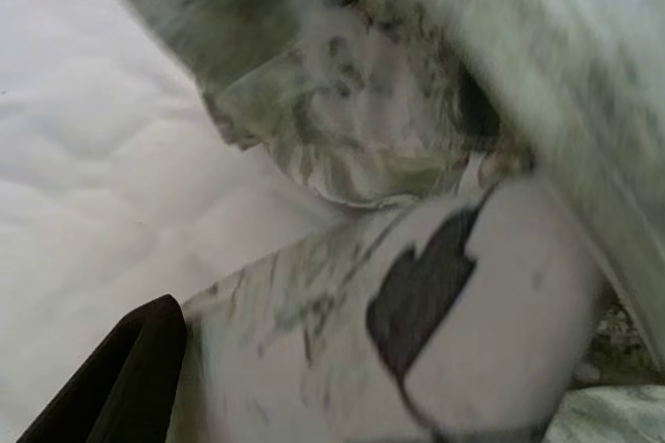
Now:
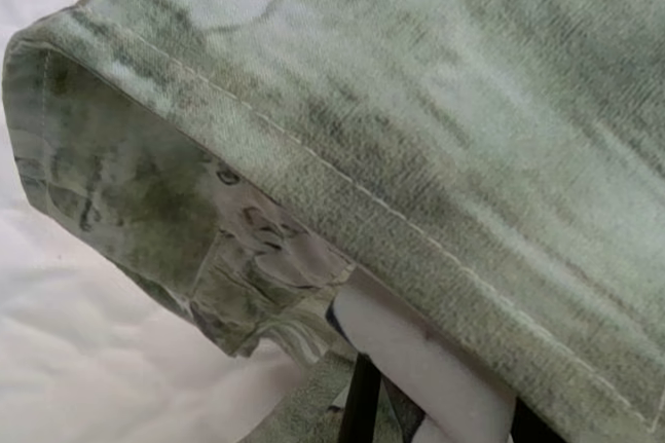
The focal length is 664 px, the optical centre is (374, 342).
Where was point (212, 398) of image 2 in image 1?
[201, 232]
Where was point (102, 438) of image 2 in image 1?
[86, 288]
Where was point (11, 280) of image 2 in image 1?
out of view
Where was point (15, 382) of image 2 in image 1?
out of view
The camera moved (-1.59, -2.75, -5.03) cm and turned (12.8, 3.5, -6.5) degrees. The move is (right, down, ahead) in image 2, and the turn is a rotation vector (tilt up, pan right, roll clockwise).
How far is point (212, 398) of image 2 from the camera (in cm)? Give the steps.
Same point in image 1: (201, 232)
Lens distortion: small
With the camera's turn undone = (201, 232) rotated by (-12.8, -3.5, 6.5) degrees = (165, 359)
Parallax in x = 165 - 212 = -47 px
Pixels from centre = 165 - 374 = -209 px
Depth = (focal length * move right - pixels from centre * move ahead) / parallax = (664 * (-1.59) - (-209) * (-5.03)) / (-47) = (-1055.76 - 1051.27) / (-47) = -2107.03 / (-47) = 44.8 cm
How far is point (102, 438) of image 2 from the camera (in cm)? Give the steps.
Same point in image 1: (86, 288)
Lens distortion: small
With the camera's turn undone = (86, 288) rotated by (-12.8, -3.5, 6.5) degrees = (36, 402)
Parallax in x = 36 - 102 = -66 px
Pixels from centre = 36 - 374 = -338 px
Depth = (focal length * move right - pixels from centre * move ahead) / parallax = (664 * (-1.59) - (-338) * (-5.03)) / (-66) = (-1055.76 - 1700.14) / (-66) = -2755.9 / (-66) = 41.8 cm
